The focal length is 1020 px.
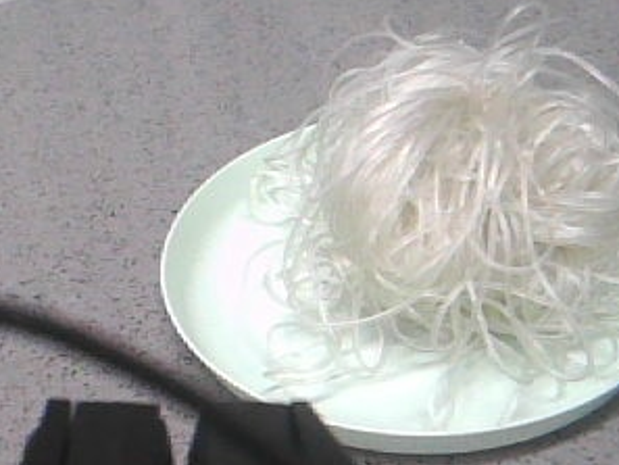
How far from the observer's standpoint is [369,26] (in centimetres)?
56.4

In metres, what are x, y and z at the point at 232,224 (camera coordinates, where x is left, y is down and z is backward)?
(0.031, -0.003, -0.415)

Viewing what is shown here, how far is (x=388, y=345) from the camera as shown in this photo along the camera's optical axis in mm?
361

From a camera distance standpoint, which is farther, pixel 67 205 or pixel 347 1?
pixel 347 1

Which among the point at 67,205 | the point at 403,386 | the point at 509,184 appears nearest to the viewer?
the point at 509,184

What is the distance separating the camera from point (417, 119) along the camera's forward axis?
1.099 ft

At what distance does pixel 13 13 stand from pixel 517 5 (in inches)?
11.73

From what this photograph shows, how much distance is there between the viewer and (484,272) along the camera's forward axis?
323 mm

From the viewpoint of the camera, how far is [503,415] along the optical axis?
0.33m

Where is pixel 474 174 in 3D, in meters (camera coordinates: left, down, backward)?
(-0.050, -0.018, -0.325)

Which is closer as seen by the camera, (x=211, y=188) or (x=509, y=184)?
(x=509, y=184)

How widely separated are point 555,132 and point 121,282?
0.17 meters

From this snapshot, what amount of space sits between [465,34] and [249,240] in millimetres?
200

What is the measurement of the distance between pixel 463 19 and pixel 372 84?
216 millimetres

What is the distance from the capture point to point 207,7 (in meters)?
0.60

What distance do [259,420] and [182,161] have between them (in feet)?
1.22

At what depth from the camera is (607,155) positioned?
33.8cm

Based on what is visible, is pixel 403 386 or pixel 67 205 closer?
pixel 403 386

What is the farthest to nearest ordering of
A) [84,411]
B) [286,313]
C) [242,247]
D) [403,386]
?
1. [242,247]
2. [286,313]
3. [403,386]
4. [84,411]

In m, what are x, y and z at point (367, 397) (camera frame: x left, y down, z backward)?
(-0.019, 0.054, -0.343)

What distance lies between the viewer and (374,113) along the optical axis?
34.1 centimetres

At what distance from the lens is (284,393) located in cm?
34.5

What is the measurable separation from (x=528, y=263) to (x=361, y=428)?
7.3cm
